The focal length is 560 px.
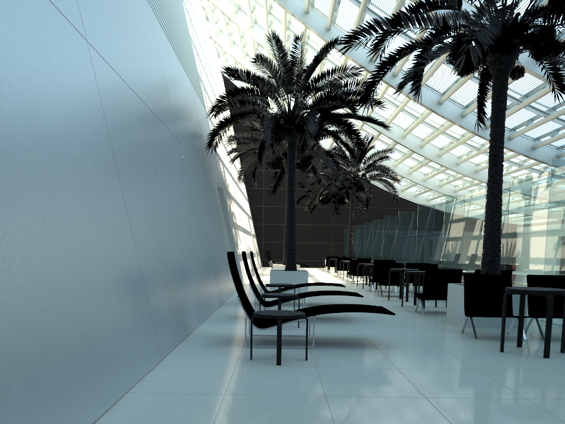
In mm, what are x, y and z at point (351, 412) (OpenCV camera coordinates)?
(511, 1457, 3964)

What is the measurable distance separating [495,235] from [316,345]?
13.8ft

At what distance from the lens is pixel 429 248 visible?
17.5m

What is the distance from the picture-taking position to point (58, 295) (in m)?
3.59

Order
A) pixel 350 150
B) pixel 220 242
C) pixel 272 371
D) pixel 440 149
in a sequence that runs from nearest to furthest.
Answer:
pixel 272 371, pixel 220 242, pixel 350 150, pixel 440 149

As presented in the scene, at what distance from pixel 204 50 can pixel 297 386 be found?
2298 centimetres

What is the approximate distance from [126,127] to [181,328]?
2523mm

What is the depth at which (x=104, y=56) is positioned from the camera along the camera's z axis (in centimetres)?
660

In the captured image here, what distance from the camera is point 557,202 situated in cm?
903

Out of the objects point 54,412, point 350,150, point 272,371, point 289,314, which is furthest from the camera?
point 350,150

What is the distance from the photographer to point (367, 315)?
34.1 ft

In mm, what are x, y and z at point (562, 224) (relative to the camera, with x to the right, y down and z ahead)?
(4404, 207, 9001)

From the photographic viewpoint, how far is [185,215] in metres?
9.75

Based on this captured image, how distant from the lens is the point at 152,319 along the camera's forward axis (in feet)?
19.0

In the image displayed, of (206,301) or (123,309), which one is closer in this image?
(123,309)

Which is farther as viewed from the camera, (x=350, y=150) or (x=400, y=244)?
(x=400, y=244)

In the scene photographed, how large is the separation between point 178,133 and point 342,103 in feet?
15.0

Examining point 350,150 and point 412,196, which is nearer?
point 350,150

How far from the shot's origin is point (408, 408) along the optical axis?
4096 mm

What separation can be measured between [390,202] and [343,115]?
25.5 meters

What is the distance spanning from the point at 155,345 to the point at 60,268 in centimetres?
218

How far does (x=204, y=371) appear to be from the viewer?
17.2ft

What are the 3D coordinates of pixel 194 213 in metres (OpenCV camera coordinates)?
(-1.68, 0.04, 10.85)
